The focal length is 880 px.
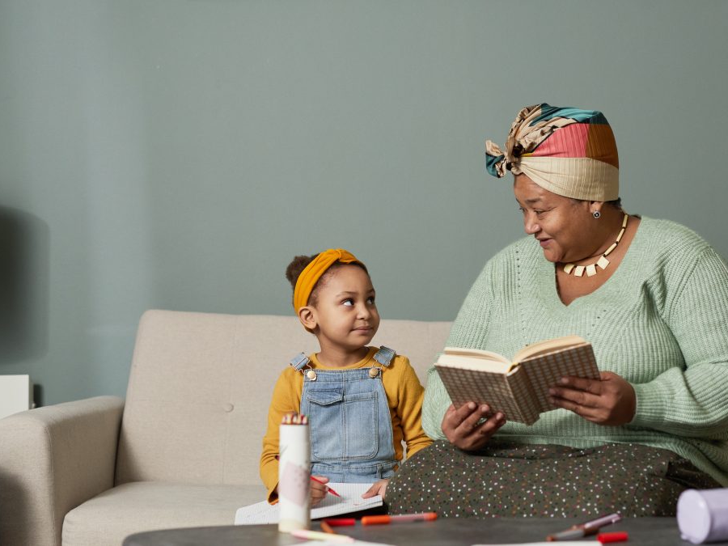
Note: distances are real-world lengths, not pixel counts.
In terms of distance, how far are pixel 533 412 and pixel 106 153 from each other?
192 cm

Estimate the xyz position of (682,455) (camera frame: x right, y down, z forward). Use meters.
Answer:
(0.57, 0.33, 1.57)

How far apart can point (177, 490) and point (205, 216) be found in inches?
38.8

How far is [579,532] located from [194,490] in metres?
1.36

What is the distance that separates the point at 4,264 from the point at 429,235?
138cm

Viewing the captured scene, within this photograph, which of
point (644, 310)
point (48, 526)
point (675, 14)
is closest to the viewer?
point (644, 310)

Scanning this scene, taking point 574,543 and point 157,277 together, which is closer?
point 574,543

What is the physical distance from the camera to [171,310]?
2788 millimetres

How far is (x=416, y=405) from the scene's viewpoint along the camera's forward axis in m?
2.08

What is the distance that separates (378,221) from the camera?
9.28 ft

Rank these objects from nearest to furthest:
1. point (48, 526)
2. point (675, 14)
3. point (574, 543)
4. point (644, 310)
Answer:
point (574, 543) → point (644, 310) → point (48, 526) → point (675, 14)

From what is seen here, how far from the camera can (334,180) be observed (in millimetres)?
2850

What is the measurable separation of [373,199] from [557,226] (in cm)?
114

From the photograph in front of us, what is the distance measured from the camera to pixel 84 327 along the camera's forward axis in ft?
9.45

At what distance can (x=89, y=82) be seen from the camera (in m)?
2.91

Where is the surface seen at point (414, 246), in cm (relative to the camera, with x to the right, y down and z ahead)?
(16, -9, 281)

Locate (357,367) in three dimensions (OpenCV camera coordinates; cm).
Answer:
(-2, 22, 209)

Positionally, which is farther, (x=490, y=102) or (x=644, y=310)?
(x=490, y=102)

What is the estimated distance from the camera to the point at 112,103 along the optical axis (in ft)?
9.54

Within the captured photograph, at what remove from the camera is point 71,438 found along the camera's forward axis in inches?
84.3

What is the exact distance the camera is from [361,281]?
2062 millimetres

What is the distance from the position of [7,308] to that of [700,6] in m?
2.40

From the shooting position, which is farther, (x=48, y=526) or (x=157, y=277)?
(x=157, y=277)
